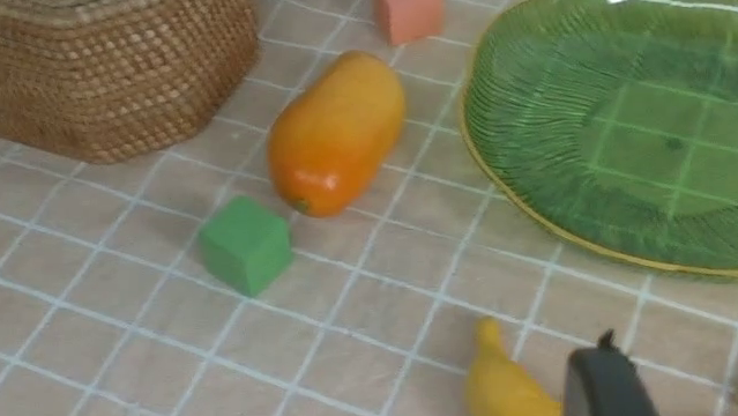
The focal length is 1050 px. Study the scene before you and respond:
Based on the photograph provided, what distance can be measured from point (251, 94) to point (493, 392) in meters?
0.279

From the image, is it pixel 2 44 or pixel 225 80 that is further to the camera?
pixel 225 80

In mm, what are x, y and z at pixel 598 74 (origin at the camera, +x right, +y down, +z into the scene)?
(144, -84, 667)

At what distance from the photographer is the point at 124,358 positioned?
0.547m

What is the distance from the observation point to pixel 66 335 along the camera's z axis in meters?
0.559

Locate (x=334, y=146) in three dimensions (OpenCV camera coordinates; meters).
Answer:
(-0.019, -0.034, 0.572)

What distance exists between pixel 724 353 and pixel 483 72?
21.1cm

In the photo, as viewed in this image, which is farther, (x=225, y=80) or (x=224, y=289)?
(x=225, y=80)

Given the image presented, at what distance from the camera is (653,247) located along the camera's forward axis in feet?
1.869

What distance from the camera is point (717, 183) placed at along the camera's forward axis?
1.988 feet

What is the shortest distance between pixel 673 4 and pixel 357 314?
0.291 meters

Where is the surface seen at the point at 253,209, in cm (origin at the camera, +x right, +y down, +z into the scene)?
(-6.1, 0.1, 55.4)

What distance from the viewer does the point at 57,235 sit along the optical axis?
60.5 centimetres

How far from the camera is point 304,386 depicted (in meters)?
0.531

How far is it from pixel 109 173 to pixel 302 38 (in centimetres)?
16.7

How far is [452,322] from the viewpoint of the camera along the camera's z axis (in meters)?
0.552

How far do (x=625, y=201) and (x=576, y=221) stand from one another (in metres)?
0.035

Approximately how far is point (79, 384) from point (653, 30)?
1.342ft

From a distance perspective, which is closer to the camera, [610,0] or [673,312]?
[673,312]

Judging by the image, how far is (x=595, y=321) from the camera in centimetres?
54.8

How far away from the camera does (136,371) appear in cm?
54.2
